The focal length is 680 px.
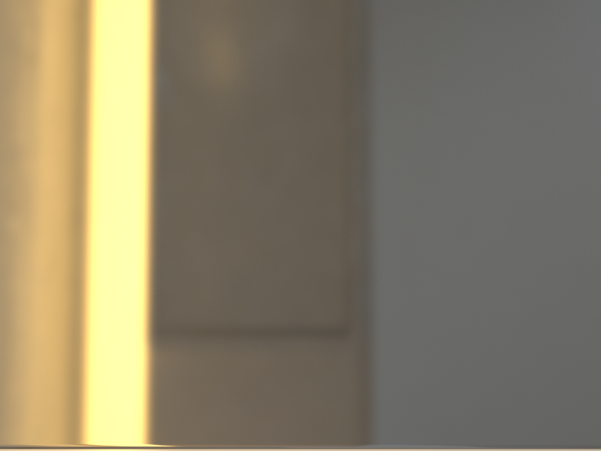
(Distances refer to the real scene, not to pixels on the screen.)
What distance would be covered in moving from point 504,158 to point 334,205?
0.06 meters

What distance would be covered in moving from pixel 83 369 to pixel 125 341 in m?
0.02

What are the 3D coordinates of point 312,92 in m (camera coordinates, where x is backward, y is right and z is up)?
(-0.25, 0.00, 0.05)

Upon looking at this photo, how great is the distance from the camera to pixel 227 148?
24cm

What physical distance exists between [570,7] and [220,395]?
0.62ft

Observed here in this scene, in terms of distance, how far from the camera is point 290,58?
0.24m

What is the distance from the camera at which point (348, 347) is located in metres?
0.25

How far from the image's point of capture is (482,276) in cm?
25

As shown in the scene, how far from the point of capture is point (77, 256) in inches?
9.7

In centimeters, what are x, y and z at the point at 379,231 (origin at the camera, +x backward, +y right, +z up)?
(-25, 3, 0)

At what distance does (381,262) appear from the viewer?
0.81ft

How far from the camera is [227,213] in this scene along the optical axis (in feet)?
0.81

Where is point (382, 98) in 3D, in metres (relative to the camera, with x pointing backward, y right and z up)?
(-0.24, 0.03, 0.05)

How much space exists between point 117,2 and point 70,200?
75 mm

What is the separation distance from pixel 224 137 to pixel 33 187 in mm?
72

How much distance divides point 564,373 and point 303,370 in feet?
0.31

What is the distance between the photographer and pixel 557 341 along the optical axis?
0.25m

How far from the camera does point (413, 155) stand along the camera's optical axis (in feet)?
0.80
